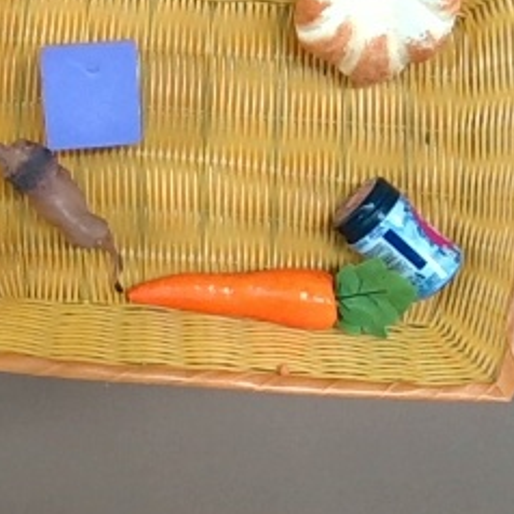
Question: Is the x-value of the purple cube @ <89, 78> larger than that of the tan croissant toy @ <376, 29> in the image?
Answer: no

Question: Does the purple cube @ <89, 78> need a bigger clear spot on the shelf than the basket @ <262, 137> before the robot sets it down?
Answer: no

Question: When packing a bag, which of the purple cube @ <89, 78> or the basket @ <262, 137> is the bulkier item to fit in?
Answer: the basket

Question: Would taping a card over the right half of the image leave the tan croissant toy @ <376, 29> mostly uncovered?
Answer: no

